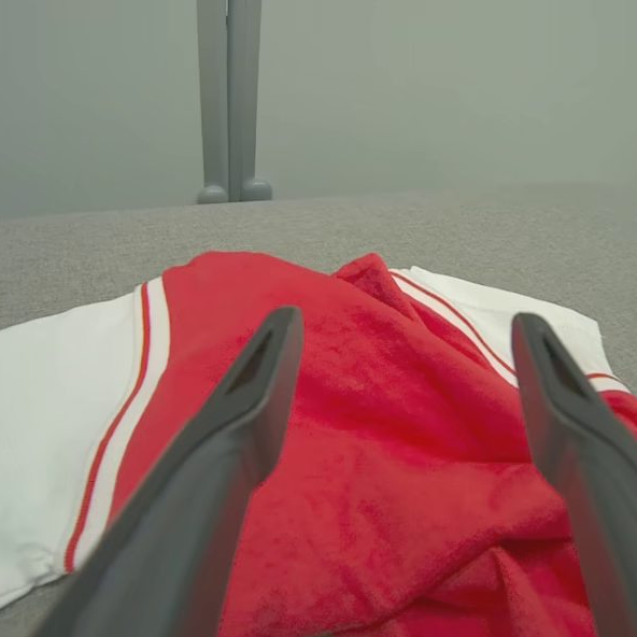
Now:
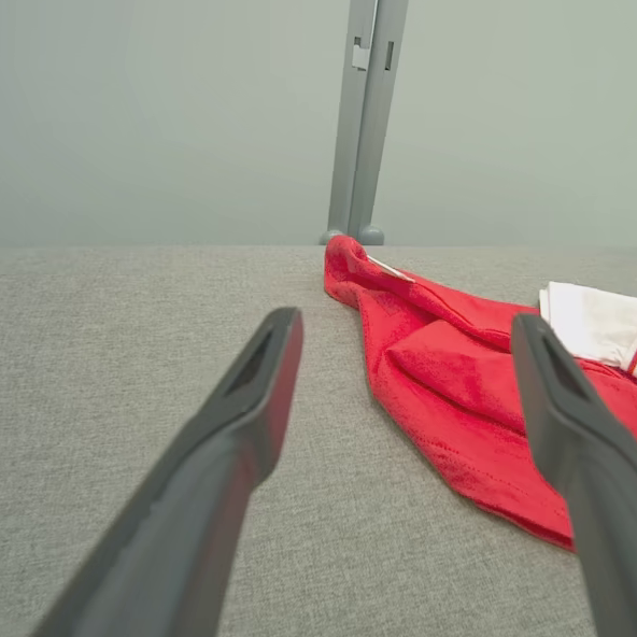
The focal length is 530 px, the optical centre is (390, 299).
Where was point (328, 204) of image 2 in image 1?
[202, 157]
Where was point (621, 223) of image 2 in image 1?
[523, 159]
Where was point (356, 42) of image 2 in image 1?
out of view
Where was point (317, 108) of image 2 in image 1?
[172, 44]
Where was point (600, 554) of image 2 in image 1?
on the gripper
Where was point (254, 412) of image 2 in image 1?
on the gripper
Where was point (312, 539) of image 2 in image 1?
hidden
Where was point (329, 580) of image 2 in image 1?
out of view
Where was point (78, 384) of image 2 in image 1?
out of view
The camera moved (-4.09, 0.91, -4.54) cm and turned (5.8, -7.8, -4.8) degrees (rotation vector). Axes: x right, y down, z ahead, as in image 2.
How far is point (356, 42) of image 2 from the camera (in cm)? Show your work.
Match in image 1: out of view, so can't triangulate
Depth by eye ≈ 62.1 cm
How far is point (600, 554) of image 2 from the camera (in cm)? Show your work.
Match in image 1: it moves with the camera, so can't triangulate
Depth by eye ≈ 6.9 cm
